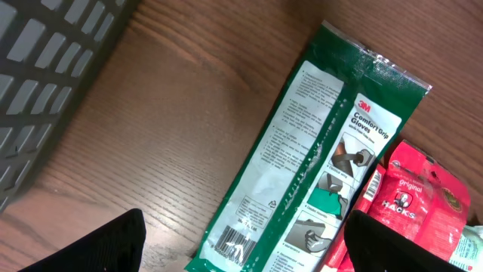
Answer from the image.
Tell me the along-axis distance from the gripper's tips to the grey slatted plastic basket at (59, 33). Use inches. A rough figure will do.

About 4 inches, forward only.

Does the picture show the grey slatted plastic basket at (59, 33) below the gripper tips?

No.

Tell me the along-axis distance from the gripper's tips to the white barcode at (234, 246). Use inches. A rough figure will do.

About 4 inches, forward only.

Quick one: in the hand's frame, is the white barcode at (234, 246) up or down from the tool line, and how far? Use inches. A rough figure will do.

Move 6 inches down.

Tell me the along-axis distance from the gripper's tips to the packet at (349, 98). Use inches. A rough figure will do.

About 7 inches, forward only.

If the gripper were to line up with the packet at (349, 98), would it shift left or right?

Pretty sure it's right.

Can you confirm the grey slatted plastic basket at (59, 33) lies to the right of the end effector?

no

